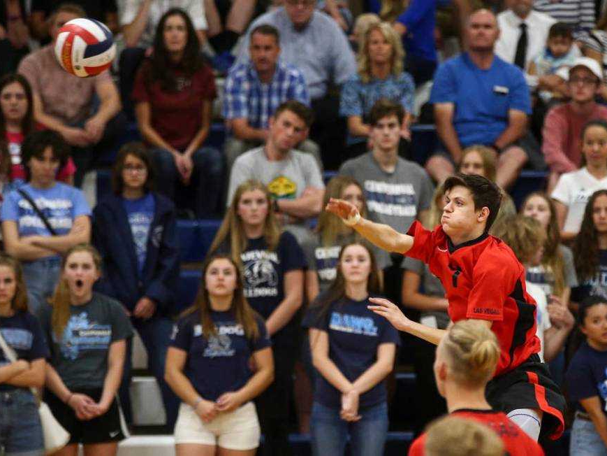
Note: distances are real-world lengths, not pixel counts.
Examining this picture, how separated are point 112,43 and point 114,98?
4.74 m

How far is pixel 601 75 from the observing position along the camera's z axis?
20.1 meters

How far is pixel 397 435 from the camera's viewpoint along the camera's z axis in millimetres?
16751

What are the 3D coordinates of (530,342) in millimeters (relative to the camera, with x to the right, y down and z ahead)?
(1185, 596, 11244)

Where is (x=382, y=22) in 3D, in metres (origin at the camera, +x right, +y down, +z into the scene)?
(0.81, -2.10, 21.97)

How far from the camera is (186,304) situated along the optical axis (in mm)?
18780

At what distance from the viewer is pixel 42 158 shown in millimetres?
17419

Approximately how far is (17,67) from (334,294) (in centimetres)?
665

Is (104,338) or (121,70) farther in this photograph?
(121,70)

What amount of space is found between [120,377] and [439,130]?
5.19 metres

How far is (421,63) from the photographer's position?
22705 millimetres

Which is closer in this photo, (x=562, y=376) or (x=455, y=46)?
(x=562, y=376)

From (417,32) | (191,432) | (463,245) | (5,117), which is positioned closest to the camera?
(463,245)

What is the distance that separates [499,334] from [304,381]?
619 cm

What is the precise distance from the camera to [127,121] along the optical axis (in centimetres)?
2072

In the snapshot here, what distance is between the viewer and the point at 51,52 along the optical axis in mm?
20356

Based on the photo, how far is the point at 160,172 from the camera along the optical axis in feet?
63.6

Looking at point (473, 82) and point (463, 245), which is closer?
point (463, 245)

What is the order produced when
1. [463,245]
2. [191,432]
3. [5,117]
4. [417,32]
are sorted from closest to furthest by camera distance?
[463,245]
[191,432]
[5,117]
[417,32]

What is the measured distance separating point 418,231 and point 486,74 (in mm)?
9083

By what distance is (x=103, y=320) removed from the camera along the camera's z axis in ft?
52.5

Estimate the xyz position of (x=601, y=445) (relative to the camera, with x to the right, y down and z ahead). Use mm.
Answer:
(2159, 1578, 15628)

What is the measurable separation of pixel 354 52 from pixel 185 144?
4.35 metres
